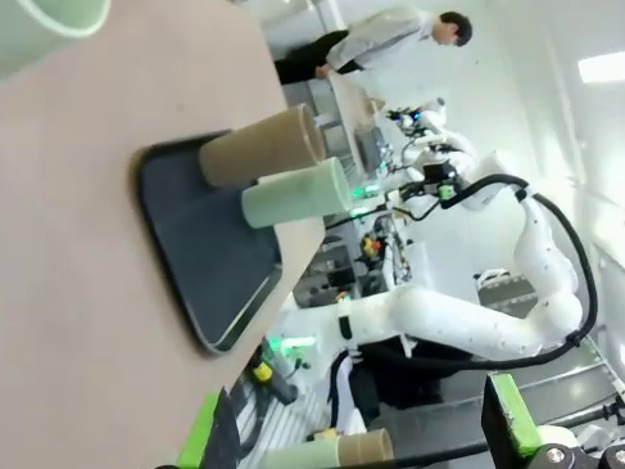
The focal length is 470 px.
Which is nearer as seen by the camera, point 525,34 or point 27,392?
point 27,392

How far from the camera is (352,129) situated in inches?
95.38

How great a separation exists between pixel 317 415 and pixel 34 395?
1020 mm

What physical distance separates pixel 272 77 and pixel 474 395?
3.468 metres

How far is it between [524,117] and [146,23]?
5.055 m

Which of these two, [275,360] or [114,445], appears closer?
[114,445]

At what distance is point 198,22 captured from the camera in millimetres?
738

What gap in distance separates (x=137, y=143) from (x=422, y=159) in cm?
74.9

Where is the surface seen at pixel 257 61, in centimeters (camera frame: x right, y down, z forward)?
(-12.7, -39.1, 101.0)

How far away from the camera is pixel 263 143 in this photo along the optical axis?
59.3cm

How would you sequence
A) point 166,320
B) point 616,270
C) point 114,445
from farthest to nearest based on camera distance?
1. point 616,270
2. point 166,320
3. point 114,445

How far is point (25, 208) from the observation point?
32.2cm

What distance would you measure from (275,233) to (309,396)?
1.840ft

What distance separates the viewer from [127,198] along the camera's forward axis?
1.511ft

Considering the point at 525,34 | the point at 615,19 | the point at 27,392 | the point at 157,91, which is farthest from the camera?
the point at 525,34

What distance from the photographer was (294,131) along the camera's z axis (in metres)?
0.578

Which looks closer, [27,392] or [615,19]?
[27,392]

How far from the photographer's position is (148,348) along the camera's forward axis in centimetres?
43.2

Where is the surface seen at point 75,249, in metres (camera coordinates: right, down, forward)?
(-0.205, 0.014, 0.369)

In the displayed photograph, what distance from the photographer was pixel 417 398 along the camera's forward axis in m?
2.968

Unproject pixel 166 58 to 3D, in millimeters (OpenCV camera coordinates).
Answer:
(-207, -245, 605)

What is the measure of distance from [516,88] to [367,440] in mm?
4954

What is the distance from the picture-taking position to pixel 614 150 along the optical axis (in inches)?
109.81
